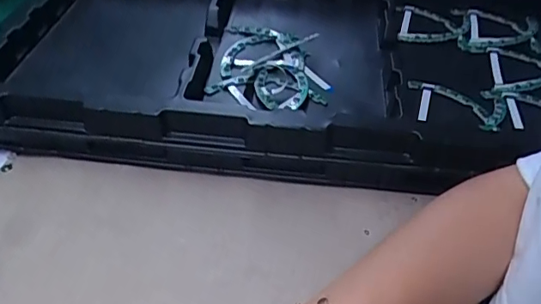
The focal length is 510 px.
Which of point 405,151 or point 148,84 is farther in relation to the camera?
point 148,84

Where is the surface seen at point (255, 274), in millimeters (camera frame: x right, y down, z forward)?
(-9, 75, 313)

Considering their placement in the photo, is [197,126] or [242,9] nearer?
[197,126]

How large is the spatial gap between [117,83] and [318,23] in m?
0.188

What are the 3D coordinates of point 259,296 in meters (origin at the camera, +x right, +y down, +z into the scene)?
(-0.006, 0.086, 0.303)

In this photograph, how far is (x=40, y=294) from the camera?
301mm

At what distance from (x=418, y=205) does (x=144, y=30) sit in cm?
28.8

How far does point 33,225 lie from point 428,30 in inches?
14.21

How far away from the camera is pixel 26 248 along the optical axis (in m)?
0.321

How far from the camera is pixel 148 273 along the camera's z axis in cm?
31.2

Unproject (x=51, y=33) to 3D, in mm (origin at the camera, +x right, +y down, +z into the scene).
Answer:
(-198, -107, 463)

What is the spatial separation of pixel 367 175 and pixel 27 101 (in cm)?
24.7

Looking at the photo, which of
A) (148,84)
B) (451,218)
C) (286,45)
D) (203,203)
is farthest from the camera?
(286,45)

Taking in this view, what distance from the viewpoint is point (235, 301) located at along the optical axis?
0.302 metres

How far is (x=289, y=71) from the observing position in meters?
0.423

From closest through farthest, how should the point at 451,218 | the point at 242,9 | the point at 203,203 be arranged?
the point at 451,218, the point at 203,203, the point at 242,9

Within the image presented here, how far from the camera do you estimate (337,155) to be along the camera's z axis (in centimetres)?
36.1

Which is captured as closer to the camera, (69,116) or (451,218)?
(451,218)

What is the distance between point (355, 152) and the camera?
361 millimetres

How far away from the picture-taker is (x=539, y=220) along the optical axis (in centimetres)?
26.3

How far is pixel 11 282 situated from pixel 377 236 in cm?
23.0

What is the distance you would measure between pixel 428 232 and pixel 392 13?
0.702ft

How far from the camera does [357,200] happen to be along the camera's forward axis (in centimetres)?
36.4
